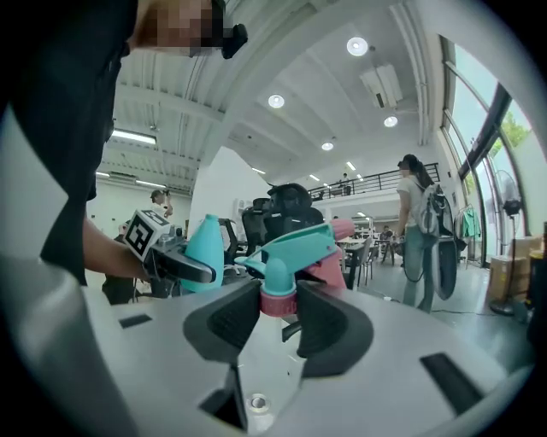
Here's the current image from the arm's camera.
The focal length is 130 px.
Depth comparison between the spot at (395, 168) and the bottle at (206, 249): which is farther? The spot at (395, 168).
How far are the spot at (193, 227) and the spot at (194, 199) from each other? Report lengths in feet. 2.2 ft.
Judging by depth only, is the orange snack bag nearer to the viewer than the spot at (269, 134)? This photo doesn't show any orange snack bag.
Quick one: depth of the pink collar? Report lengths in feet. 0.3 ft.
